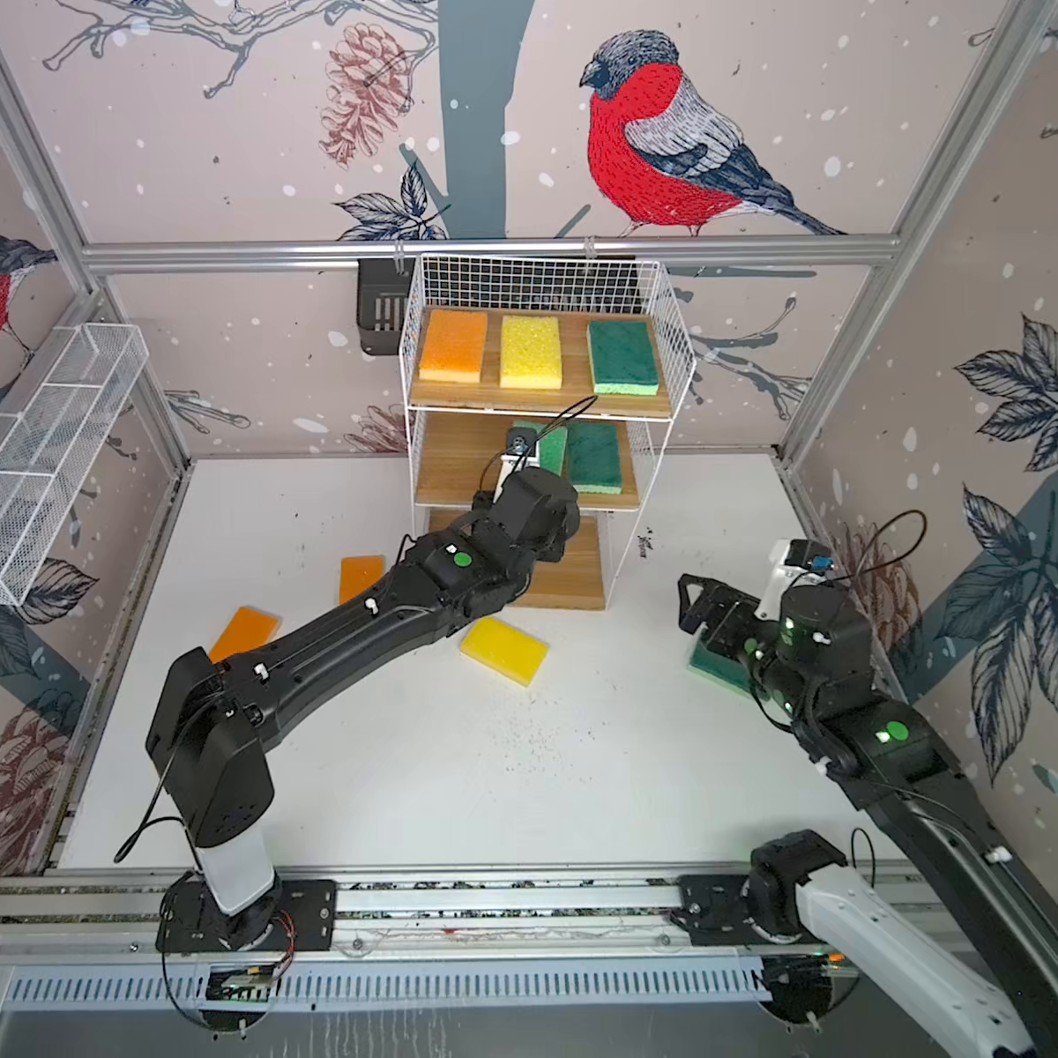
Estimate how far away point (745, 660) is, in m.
0.645
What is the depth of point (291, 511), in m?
1.147
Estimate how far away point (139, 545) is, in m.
1.160
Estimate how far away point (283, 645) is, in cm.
48.6
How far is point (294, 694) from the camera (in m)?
0.457
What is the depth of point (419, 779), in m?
0.849
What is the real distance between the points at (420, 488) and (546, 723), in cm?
37.4
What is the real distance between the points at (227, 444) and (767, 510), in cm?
102.1
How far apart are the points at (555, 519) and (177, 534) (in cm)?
79.6
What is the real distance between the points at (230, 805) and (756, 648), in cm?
49.6
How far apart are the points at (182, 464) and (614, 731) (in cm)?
93.4
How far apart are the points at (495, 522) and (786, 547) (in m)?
0.317
